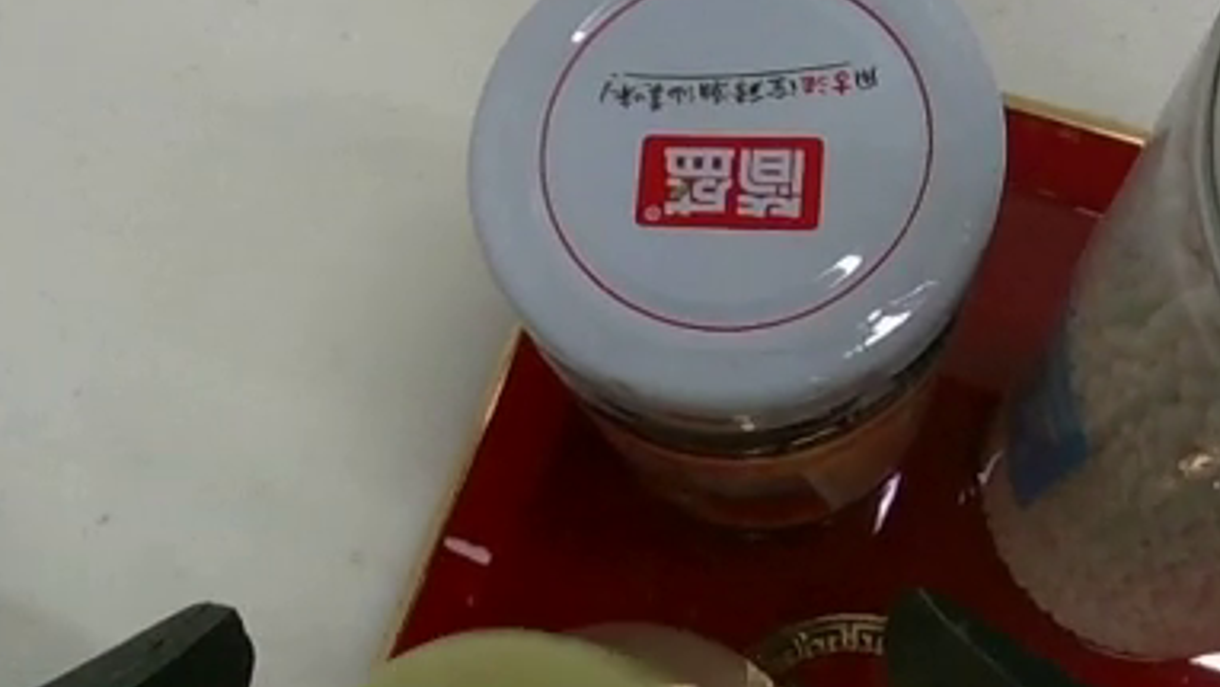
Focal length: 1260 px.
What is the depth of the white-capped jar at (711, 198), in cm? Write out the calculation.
Physical size ≈ 5.9 cm
Edge pixels: (480, 110), (961, 293)
Apparent size = sqrt((961 - 480)^2 + (293 - 110)^2) = 515 px
Depth = focal length * physical size / apparent size = 1260 * 5.9 / 515 = 14.4 cm
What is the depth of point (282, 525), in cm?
24.5
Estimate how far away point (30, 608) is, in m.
0.250
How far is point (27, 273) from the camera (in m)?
0.266
